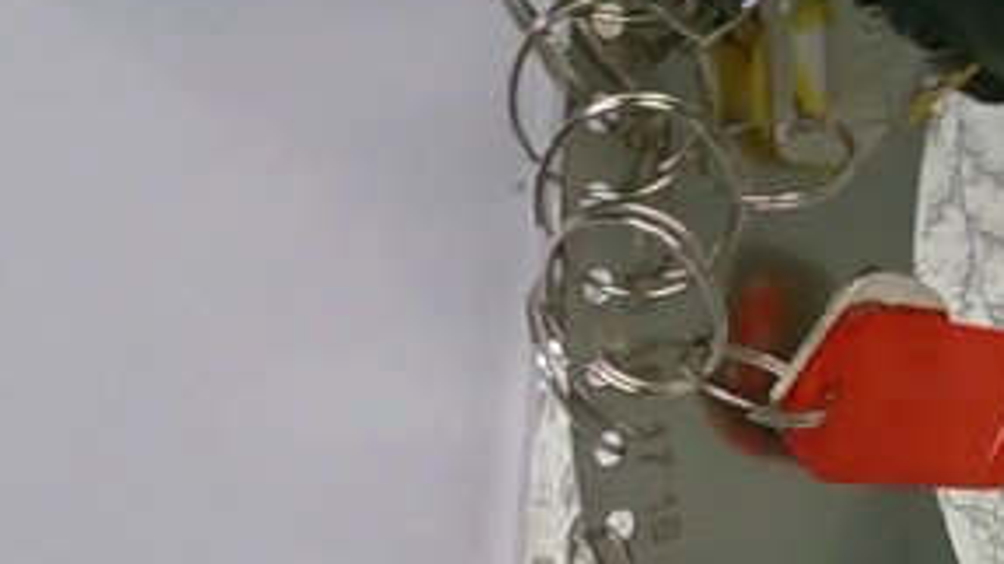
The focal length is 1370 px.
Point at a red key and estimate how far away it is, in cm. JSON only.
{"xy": [935, 401], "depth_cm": 16.3}
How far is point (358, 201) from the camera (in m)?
0.713
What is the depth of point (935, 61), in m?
0.161
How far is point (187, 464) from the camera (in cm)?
65.4
